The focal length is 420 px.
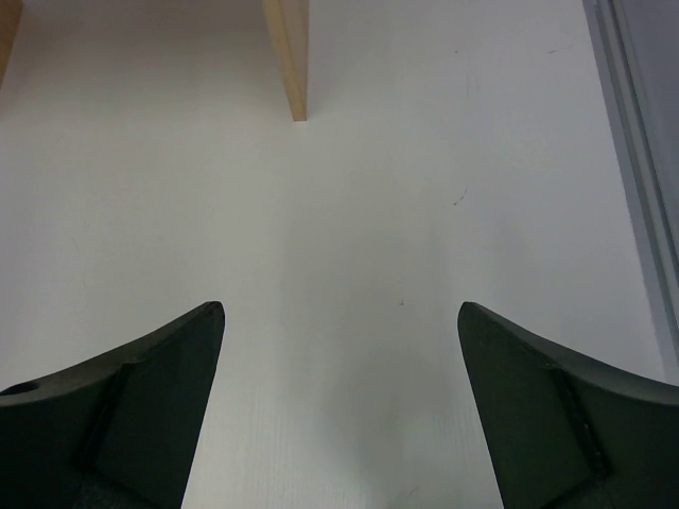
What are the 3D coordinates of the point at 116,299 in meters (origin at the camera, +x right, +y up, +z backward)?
(-0.236, -0.042, -0.427)

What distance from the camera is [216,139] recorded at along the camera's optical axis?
0.476 metres

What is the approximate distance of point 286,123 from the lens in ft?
1.569

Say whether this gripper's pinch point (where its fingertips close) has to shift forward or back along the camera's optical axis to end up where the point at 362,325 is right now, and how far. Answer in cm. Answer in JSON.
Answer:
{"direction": "forward", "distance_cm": 26.0}

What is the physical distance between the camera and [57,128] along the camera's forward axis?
0.491 metres

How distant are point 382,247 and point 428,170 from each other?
0.102 meters

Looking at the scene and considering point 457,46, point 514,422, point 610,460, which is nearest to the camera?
point 610,460

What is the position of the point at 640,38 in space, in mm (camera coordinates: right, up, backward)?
(357, 265, -495)

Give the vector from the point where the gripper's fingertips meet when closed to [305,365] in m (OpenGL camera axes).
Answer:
(-0.035, -0.083, -0.252)

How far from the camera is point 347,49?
504mm

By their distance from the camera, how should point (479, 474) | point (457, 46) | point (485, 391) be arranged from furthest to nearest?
point (457, 46) → point (479, 474) → point (485, 391)

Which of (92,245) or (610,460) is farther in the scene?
(92,245)

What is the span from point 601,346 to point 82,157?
59.1 cm

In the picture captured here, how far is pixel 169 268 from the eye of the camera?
435 millimetres

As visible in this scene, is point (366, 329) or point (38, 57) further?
point (38, 57)

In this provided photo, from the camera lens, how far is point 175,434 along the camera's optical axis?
108 mm

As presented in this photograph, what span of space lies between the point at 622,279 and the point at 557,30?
0.311m

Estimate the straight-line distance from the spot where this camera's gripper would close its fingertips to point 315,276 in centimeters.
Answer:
27.8

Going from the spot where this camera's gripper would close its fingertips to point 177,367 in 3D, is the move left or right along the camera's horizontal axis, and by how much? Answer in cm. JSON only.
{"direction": "left", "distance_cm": 4.2}

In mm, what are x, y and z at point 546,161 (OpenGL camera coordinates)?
(222, 106, -450)

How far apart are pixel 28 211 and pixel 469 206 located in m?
0.488

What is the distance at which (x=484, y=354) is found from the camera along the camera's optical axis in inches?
4.90

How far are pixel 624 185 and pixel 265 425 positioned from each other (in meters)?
0.446

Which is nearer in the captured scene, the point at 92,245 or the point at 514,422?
the point at 514,422

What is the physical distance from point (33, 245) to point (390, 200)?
39.2 cm

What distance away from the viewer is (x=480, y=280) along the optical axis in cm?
41.6

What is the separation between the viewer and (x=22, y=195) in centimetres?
46.7
